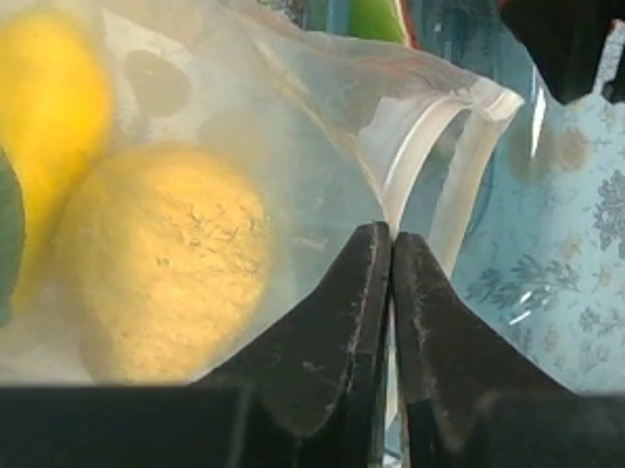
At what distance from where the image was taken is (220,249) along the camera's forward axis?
0.280 m

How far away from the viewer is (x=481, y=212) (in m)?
0.498

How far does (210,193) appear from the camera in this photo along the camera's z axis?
28.4 cm

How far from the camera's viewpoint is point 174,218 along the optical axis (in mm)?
277

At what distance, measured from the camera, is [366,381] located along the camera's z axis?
0.278 ft

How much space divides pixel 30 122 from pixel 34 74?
0.057ft

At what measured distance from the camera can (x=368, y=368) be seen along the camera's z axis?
8.8cm

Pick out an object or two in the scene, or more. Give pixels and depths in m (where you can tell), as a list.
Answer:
- zip-top bag (266,92): 0.315 m
- whitish zipper (419,147)
- blue-tinted tray (621,197): 0.572 m

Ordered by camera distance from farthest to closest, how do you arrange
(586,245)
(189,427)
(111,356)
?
(586,245), (111,356), (189,427)

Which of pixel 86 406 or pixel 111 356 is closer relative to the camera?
pixel 86 406

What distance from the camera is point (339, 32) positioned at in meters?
0.354

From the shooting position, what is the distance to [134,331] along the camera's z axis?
0.270 metres

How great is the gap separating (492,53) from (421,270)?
399 millimetres

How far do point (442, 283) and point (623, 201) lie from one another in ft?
1.654

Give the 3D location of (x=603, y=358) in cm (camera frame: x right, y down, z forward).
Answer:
(20.7, 8.9, 57.7)

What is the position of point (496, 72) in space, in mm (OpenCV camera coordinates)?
(113, -100, 492)

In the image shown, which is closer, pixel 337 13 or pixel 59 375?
pixel 59 375

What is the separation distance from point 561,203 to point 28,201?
372 millimetres
